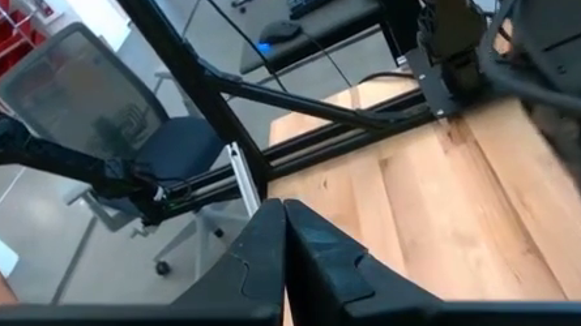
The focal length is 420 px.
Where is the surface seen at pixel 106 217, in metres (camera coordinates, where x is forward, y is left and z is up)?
(1.605, 0.726, -0.215)

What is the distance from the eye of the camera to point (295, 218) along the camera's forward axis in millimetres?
95

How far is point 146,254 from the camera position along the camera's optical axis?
2158mm

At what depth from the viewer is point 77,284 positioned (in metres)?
2.26

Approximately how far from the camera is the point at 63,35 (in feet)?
5.12

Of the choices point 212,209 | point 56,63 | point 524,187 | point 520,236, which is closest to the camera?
point 520,236

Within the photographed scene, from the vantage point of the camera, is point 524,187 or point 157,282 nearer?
point 524,187

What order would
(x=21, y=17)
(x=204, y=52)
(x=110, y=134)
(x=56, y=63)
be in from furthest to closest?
(x=21, y=17) → (x=204, y=52) → (x=110, y=134) → (x=56, y=63)

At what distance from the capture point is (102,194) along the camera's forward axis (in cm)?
74.2

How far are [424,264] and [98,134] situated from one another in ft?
4.86

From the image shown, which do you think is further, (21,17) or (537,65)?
(21,17)

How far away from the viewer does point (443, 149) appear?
0.64 metres

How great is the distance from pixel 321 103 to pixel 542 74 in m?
0.45

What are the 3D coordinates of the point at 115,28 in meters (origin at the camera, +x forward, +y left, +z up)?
(5.230, 2.291, 1.767)

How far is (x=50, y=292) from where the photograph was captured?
232.2 centimetres

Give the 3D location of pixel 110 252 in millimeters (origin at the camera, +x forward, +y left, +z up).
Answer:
(2339, 1032, -513)

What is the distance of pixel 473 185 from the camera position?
1.878ft

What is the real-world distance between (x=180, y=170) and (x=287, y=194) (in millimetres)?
896

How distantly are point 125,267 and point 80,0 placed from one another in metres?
4.26

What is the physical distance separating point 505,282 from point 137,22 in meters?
0.54

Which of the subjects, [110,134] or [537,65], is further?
[110,134]

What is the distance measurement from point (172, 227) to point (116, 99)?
0.80 m

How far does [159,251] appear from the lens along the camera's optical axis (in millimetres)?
2126
